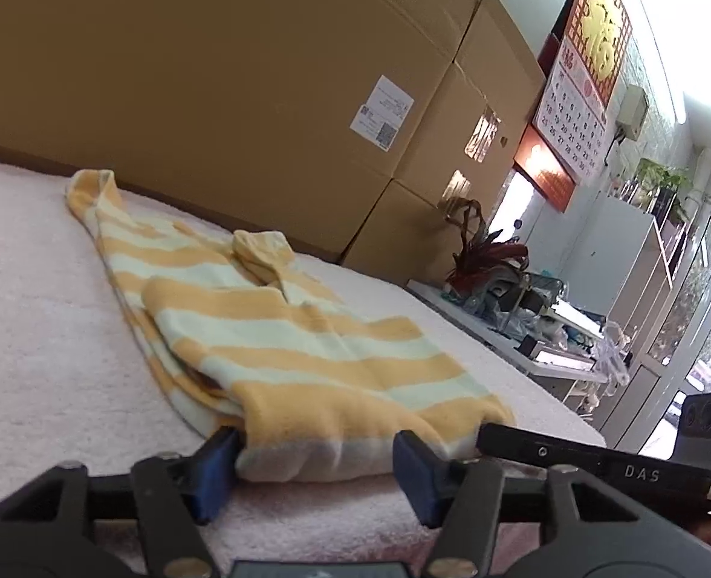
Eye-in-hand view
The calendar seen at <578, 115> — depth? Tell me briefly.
It's 95.9 centimeters away.

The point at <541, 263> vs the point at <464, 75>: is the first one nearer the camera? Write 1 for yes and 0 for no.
0

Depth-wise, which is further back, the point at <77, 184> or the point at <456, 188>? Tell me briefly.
The farther one is the point at <456, 188>.

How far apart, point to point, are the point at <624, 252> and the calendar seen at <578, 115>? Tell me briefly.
Approximately 43.0 centimeters.

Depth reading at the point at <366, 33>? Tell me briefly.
52.5 centimeters, roughly.

